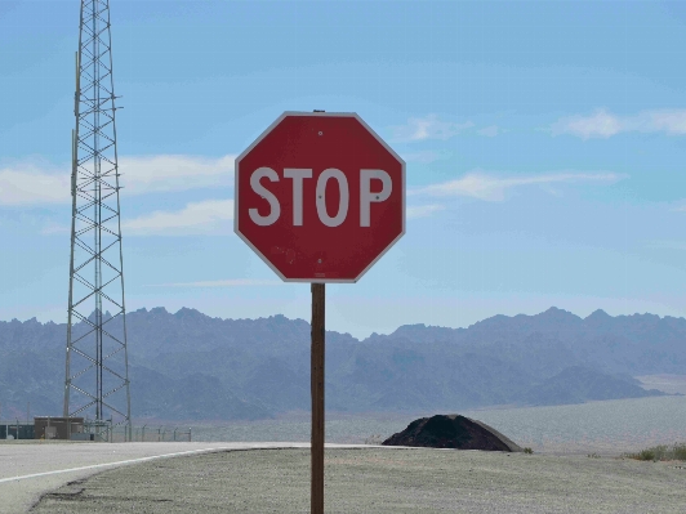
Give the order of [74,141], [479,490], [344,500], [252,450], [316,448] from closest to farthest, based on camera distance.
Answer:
[316,448]
[344,500]
[479,490]
[252,450]
[74,141]

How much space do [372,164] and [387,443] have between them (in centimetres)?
3562

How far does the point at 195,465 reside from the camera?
21.2 metres

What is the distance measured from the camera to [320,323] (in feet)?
28.3

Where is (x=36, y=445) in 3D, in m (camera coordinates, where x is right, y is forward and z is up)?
(-7.88, 28.27, -4.84)

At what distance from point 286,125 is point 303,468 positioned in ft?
46.0

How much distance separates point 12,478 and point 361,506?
5087 mm

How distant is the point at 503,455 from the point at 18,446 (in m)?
12.4

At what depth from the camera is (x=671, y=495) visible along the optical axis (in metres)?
21.0

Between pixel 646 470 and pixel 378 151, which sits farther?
pixel 646 470

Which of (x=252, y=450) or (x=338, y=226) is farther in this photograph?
(x=252, y=450)

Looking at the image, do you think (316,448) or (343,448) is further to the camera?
(343,448)

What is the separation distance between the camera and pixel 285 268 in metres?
8.61

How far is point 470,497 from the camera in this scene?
17639 mm

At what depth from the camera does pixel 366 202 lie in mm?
8686

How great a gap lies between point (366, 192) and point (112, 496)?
24.9 ft

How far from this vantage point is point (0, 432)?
179 feet

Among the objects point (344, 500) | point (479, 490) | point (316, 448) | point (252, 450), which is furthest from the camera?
point (252, 450)

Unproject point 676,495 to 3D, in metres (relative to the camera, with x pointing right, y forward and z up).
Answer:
(6.43, 21.10, -4.60)

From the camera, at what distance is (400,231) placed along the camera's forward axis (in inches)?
343

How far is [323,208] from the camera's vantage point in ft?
28.3

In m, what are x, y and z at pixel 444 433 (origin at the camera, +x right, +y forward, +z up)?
(3.98, 43.12, -6.95)

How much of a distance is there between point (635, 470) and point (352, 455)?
6886mm
